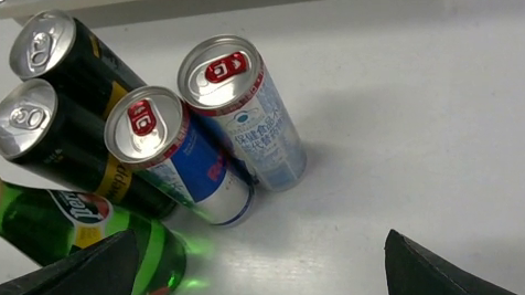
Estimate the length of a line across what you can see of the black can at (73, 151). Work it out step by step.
True span ≈ 14.6 cm
Opposite edges: (0, 102), (167, 214)
Apparent span = √((167 - 0)² + (214 - 102)²) = 201 px
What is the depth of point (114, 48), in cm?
47.7
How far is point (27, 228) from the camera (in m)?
0.227
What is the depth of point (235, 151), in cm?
29.3
